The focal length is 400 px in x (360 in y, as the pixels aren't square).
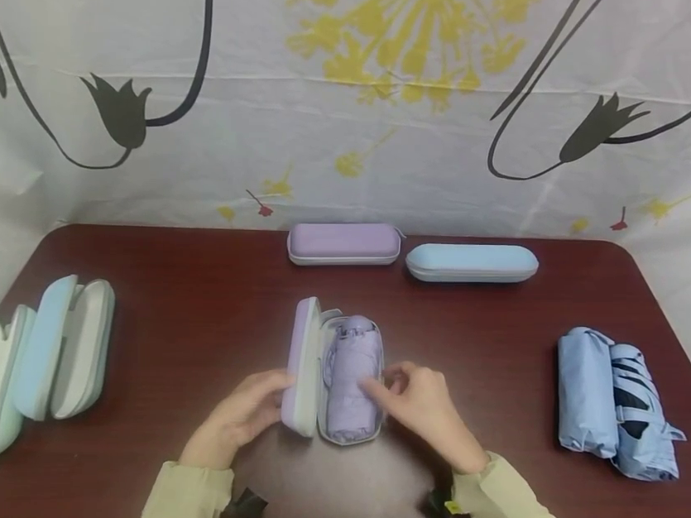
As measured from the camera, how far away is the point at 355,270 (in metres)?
0.644

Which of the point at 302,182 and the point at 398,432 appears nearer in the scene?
the point at 398,432

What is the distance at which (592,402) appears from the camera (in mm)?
461

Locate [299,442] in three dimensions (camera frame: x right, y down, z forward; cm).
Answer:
(-5.5, 24.5, 46.8)

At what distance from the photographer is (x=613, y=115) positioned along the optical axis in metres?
0.494

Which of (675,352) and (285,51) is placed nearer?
(285,51)

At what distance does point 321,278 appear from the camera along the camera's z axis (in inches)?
24.86

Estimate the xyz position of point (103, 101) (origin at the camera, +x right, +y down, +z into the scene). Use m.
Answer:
(-0.281, -0.202, 0.470)

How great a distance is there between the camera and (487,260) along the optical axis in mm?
593

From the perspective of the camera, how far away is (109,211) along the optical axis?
65.1 cm

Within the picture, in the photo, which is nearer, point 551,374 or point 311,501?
point 311,501

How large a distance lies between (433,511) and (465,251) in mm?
375

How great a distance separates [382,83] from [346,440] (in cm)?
46.1

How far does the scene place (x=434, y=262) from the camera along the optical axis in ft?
1.944

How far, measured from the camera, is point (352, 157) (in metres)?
0.553

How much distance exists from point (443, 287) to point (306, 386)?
271 mm

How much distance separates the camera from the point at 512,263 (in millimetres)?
599

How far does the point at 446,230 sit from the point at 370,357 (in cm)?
31.5

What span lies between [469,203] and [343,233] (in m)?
0.208

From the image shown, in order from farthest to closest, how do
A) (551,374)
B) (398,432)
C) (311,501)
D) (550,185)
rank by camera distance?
1. (550,185)
2. (551,374)
3. (398,432)
4. (311,501)

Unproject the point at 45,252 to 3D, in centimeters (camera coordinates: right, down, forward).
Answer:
(-47.4, -1.1, 63.5)

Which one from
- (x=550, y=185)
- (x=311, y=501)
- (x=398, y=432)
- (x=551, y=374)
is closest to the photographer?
(x=311, y=501)

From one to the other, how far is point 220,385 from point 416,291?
32.0 cm
